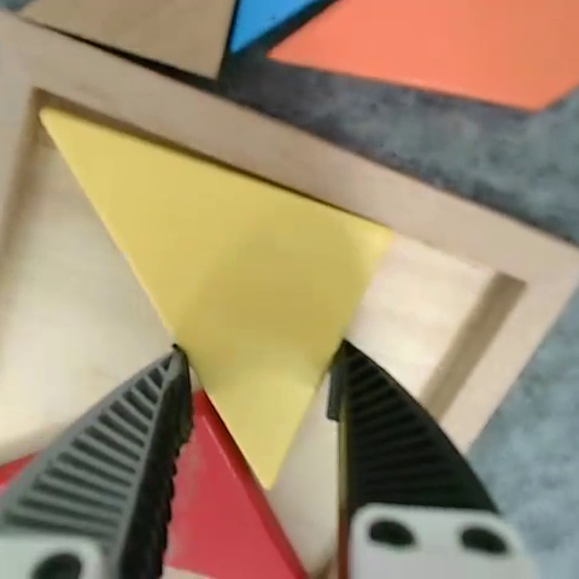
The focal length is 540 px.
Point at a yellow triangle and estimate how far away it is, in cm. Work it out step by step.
Pixel: (253, 270)
Edges: (152, 301), (315, 202)
Size in the image = sqrt((315 - 152)^2 + (301 - 202)^2) = 191 px
Physical size: about 3.9 cm
Depth = focal length * physical size / size in the image = 540 * 3.9 / 191 = 11.0 cm
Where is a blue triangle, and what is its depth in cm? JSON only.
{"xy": [262, 21], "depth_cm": 9.0}
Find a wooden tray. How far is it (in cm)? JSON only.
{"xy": [40, 320], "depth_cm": 12.1}
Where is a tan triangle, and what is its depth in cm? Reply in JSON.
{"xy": [176, 33], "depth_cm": 9.1}
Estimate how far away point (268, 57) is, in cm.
9.8
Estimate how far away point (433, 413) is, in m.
0.13
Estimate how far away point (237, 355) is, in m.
0.12
